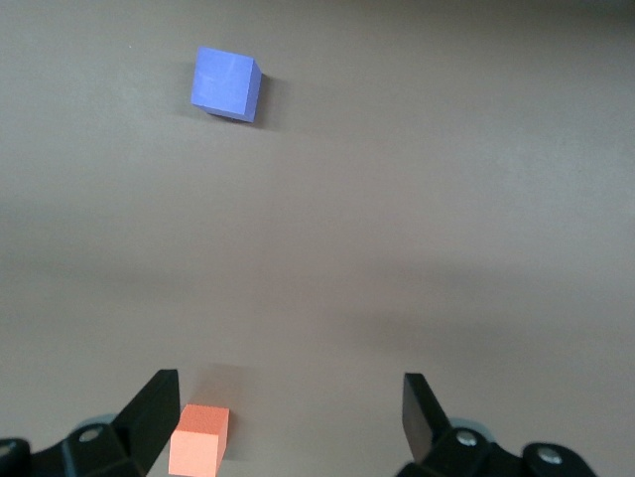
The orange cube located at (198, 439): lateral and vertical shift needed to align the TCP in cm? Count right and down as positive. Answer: [-13.9, 22.6]
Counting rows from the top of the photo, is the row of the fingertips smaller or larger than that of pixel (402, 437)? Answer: smaller
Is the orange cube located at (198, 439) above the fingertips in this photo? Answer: no
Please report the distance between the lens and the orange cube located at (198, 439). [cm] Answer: 47.9
